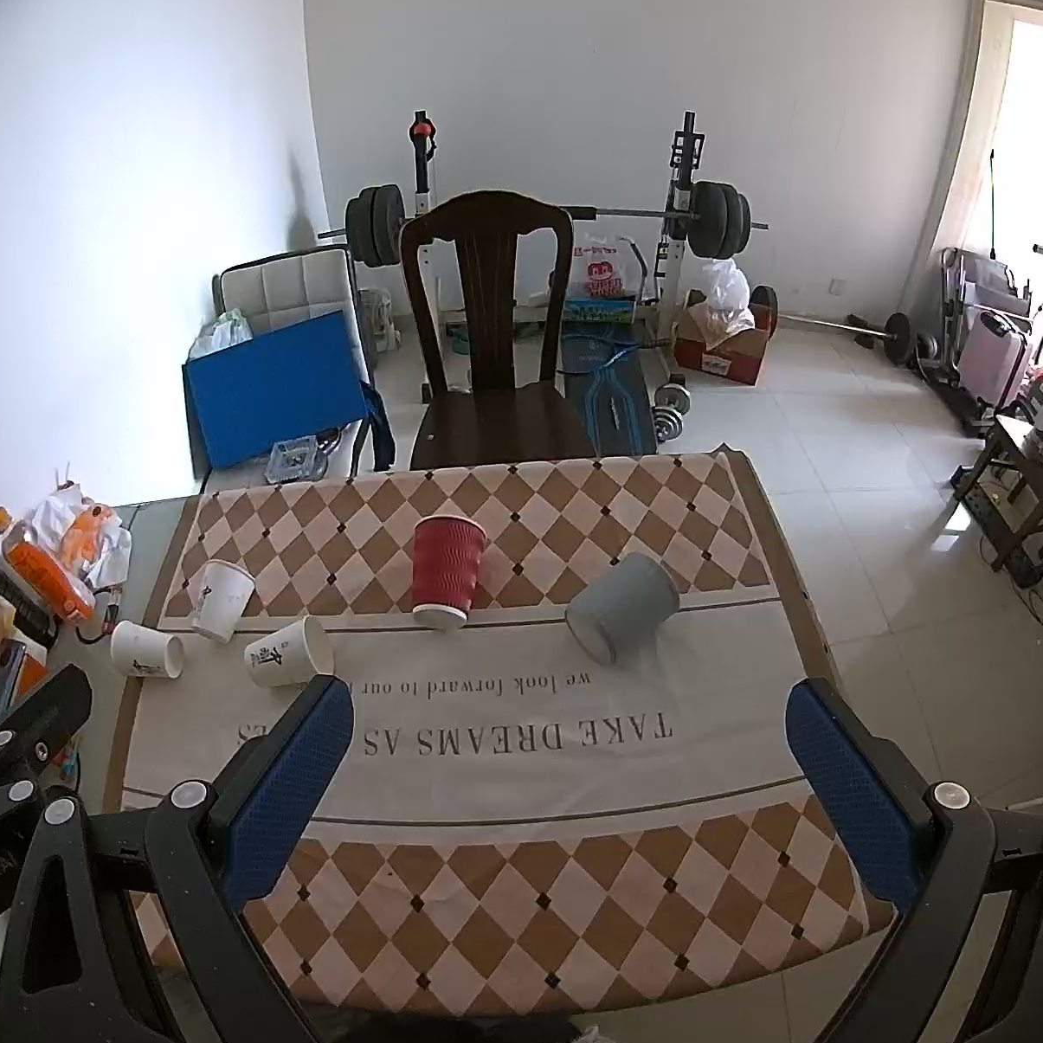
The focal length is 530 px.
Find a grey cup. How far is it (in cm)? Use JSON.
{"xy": [632, 599], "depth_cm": 54.6}
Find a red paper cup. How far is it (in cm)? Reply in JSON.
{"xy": [449, 544], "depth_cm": 59.3}
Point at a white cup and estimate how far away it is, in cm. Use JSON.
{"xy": [223, 595], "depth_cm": 55.1}
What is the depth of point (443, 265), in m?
2.08
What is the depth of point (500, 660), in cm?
57.9
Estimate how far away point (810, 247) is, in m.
2.22
